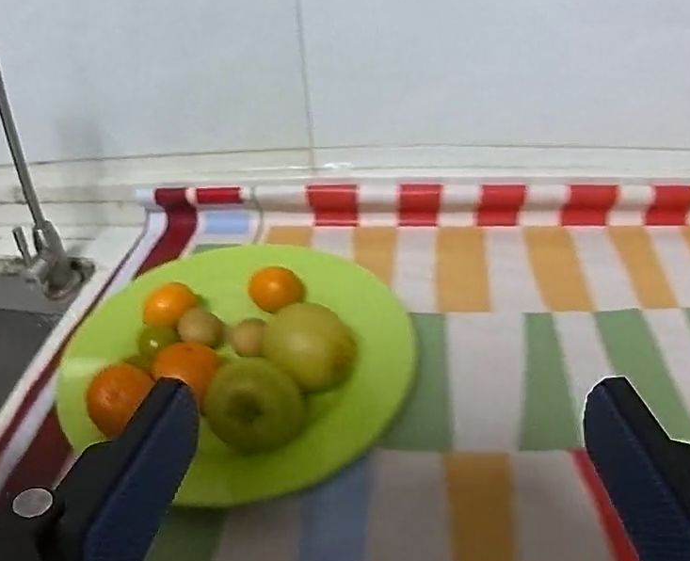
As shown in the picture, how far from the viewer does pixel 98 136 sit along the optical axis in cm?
48.9

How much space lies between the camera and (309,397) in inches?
12.87

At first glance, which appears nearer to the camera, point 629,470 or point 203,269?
point 629,470

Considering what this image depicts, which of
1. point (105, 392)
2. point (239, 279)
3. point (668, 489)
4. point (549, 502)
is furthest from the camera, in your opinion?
point (239, 279)

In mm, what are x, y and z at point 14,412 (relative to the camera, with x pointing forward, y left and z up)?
(333, 218, -91)

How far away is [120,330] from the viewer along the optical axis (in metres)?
0.372

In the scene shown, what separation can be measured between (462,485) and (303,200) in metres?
0.273

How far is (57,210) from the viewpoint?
0.524m

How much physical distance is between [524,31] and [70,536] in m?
0.427

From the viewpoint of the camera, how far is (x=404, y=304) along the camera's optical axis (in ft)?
1.304

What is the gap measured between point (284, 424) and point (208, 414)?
4.0 cm

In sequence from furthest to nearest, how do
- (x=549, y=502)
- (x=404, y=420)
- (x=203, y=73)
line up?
(x=203, y=73), (x=404, y=420), (x=549, y=502)

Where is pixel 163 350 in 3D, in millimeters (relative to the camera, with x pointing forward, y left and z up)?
(319, 104, -41)

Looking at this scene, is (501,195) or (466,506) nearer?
(466,506)

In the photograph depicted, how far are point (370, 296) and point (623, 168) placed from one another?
246 millimetres

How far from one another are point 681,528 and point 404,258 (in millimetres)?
376

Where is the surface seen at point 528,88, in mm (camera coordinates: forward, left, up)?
(418, -142, 149)

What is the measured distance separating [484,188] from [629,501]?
0.378 meters

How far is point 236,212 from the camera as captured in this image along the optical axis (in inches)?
19.41

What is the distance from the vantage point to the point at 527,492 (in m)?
0.267

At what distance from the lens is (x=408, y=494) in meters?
0.275

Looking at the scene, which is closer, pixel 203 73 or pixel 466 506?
pixel 466 506

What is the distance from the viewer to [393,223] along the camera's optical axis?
478mm
